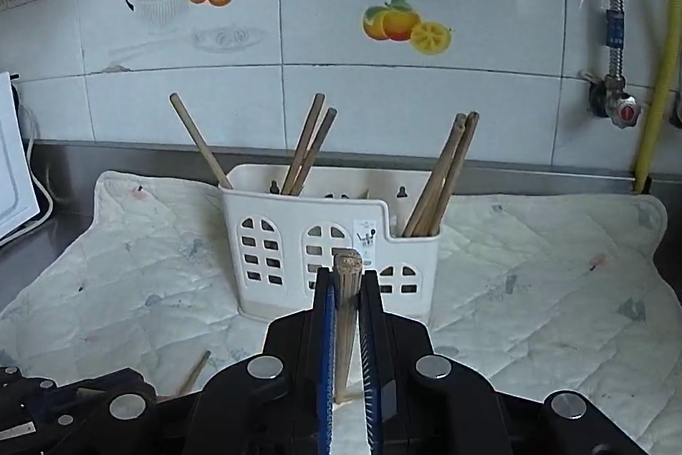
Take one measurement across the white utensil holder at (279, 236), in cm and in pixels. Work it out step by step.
Real size ≈ 18.7 cm
Opposite edges: (230, 241), (438, 244)
Size in pixels = √((438 - 230)² + (244 - 241)²) = 208 px
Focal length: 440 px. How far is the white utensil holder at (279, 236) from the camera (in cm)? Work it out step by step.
Distance from the camera = focal length × real size / size in pixels = 440 × 18.7 / 208 = 39.6 cm
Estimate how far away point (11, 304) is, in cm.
40.8
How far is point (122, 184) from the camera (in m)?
0.588
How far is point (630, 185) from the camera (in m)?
0.453
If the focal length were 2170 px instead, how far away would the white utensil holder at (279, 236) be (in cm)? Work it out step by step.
Distance from the camera = focal length × real size / size in pixels = 2170 × 18.7 / 208 = 195.1 cm
